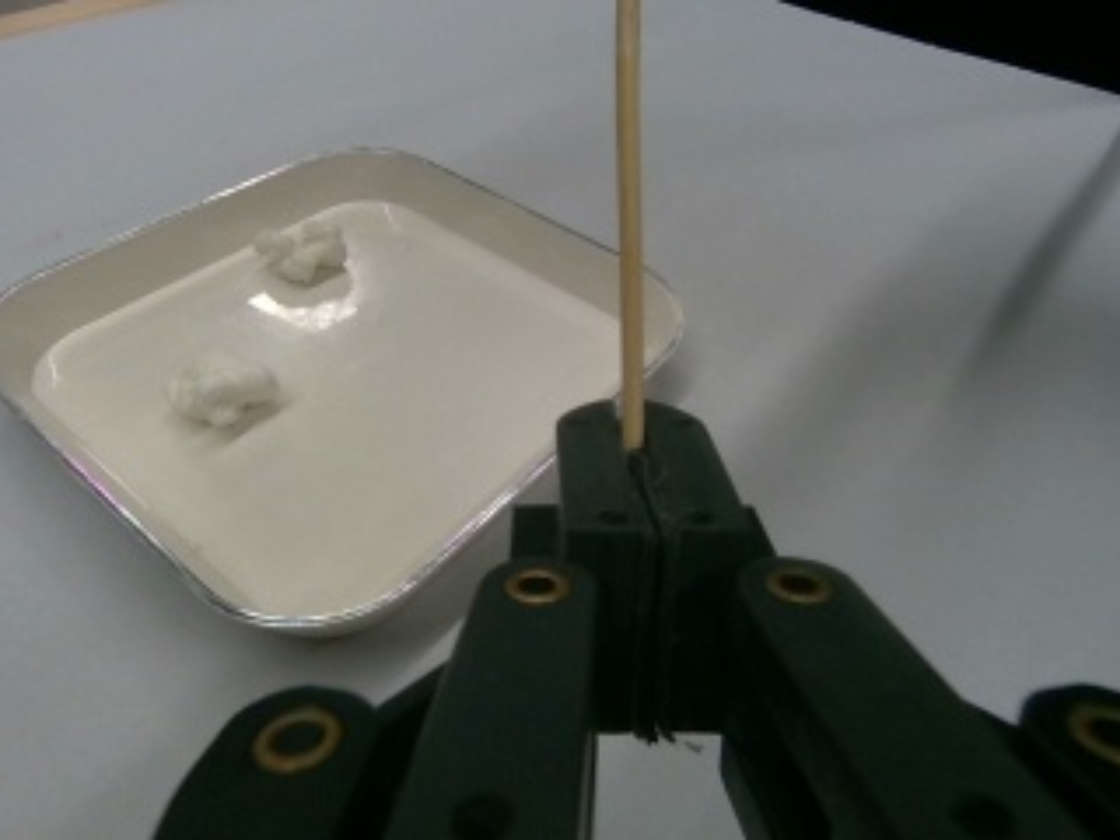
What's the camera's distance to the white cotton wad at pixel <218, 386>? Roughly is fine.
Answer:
About 0.19 meters from the camera.
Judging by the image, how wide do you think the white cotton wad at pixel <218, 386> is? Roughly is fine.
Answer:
About 0.02 meters, judging by the image.
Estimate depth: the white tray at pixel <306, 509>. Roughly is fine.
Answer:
The camera is 0.18 meters from the white tray at pixel <306, 509>.
